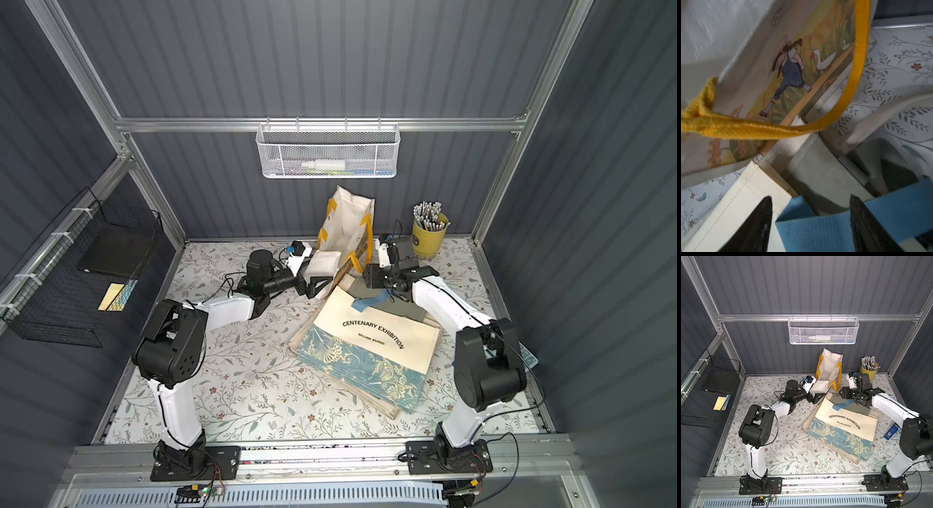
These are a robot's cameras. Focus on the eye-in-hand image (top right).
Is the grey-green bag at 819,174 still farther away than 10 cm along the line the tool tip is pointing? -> No.
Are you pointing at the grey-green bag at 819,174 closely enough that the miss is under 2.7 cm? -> No.
